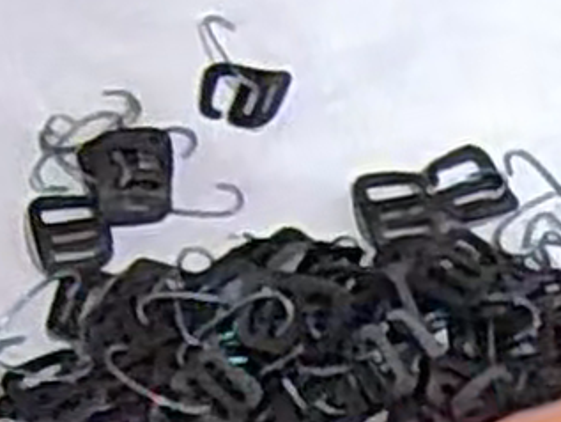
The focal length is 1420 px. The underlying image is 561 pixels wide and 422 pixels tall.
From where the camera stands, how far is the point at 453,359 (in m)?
0.45

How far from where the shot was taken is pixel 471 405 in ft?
1.44

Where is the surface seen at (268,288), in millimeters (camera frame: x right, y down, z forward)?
(-4, 24, 437)

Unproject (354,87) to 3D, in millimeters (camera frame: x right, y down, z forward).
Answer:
(27, -45, 520)

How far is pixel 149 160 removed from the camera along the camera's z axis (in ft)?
1.61

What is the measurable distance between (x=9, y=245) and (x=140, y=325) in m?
0.06

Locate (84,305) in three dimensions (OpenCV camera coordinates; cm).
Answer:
(-6.3, 3.1, 45.5)

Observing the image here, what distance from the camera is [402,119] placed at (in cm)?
51.3

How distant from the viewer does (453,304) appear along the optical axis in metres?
0.46

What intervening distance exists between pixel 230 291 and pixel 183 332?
2.0 cm

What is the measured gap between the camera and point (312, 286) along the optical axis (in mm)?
441

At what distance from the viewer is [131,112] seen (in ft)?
1.66

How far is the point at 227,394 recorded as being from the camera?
16.94 inches

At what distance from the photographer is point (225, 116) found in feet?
1.68
